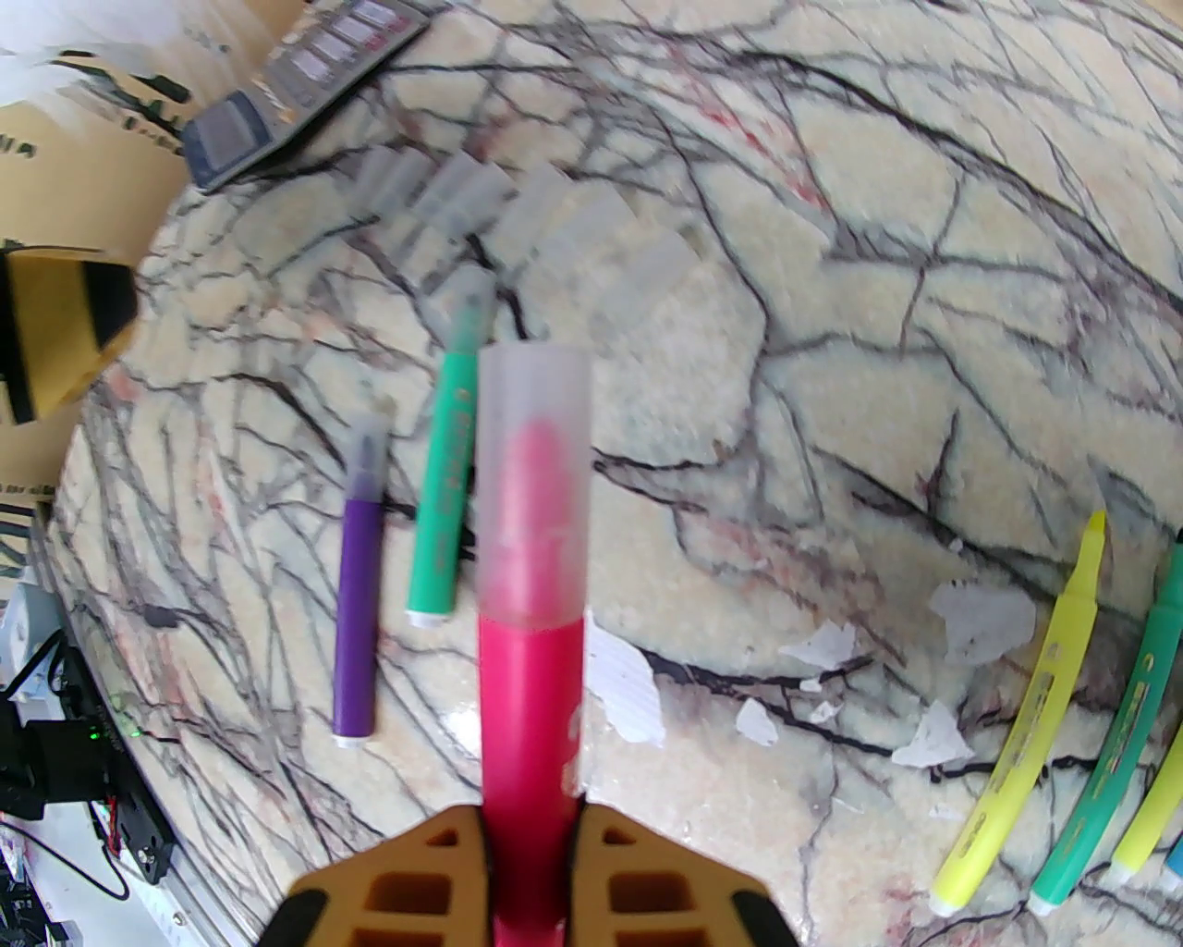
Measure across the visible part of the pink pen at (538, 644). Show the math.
Actual size ≈ 1.4 cm
Edge pixels: (479, 644), (583, 644)
Apparent size = 583 − 479 = 104 px
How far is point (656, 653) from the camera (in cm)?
18.0
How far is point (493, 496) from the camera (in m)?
0.078
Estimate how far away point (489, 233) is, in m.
0.241
